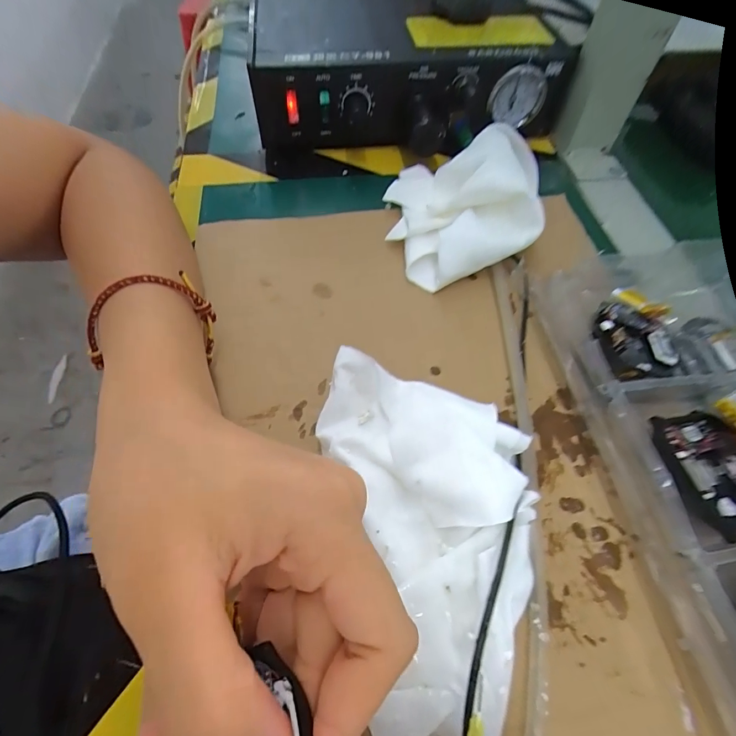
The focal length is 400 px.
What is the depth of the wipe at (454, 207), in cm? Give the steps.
Edges: (386, 241), (536, 162)
Physical size ≈ 11.2 cm
Size in pixels = √((536 − 386)² + (241 − 162)²) = 170 px
Depth = focal length × physical size / size in pixels = 400 × 11.2 / 170 = 26.4 cm
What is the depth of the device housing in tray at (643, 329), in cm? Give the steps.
Edges: (613, 291), (680, 372)
Physical size ≈ 5.2 cm
Size in pixels = √((680 − 613)² + (372 − 291)²) = 105 px
Depth = focal length × physical size / size in pixels = 400 × 5.2 / 105 = 19.8 cm
